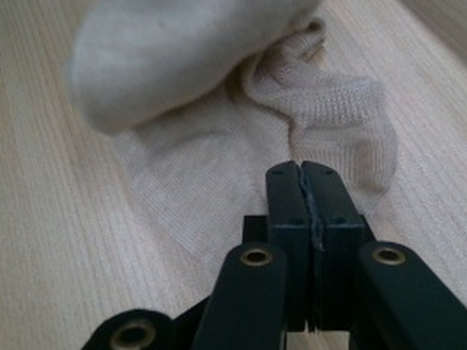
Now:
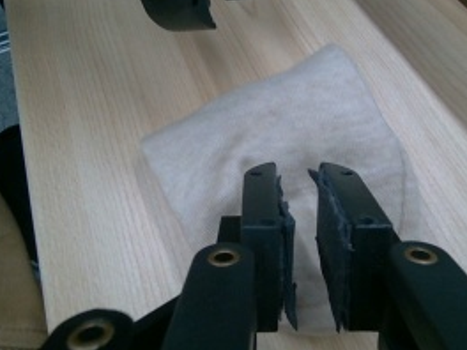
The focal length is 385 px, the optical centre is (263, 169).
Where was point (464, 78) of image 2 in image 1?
[456, 5]
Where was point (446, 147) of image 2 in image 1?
[439, 82]
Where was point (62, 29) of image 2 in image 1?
out of view
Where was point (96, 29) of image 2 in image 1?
out of view
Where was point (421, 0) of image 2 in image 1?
out of view
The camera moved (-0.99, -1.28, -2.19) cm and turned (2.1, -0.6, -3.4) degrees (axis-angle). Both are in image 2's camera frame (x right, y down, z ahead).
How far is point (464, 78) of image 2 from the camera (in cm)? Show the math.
Match in image 1: (456, 5)
Lens distortion: small
Without the rotation = (456, 5) rotated by (-2.1, 0.6, 3.4) degrees = (467, 32)
Shift in y = 32 - 78 = -46 px
Pixels from centre = 32 - 169 = -137 px
Depth = (focal length * move down - pixels from centre * move ahead) / shift = (385 * (-1.28) - (-137) * (-2.19)) / (-46) = (-492.8 - 300.03) / (-46) = -792.83 / (-46) = 17.2 cm
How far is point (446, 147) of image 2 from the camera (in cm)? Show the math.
Match in image 1: (439, 82)
Lens distortion: small
Without the rotation = (439, 82) rotated by (-2.1, 0.6, 3.4) degrees = (447, 107)
Shift in y = 107 - 147 = -40 px
Pixels from centre = 107 - 169 = -62 px
Depth = (focal length * move down - pixels from centre * move ahead) / shift = (385 * (-1.28) - (-62) * (-2.19)) / (-40) = (-492.8 - 135.78) / (-40) = -628.58 / (-40) = 15.7 cm
